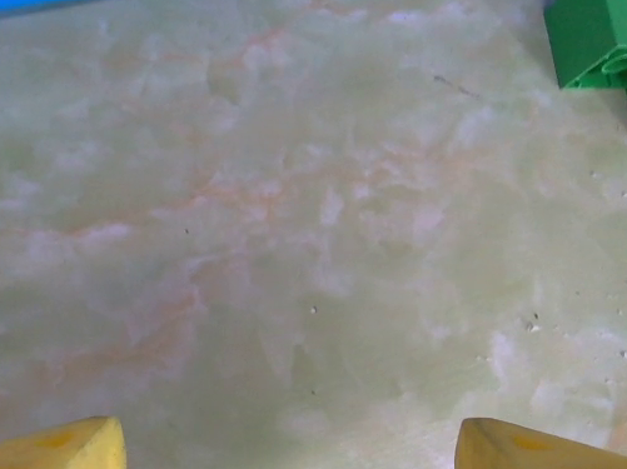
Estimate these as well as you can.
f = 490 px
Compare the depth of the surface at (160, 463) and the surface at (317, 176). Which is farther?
The surface at (317, 176) is deeper.
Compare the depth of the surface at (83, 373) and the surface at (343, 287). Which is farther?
The surface at (343, 287) is deeper.
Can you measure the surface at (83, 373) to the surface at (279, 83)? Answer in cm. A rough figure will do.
The distance is about 13 centimetres.
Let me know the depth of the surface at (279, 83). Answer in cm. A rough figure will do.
It's about 20 centimetres away.
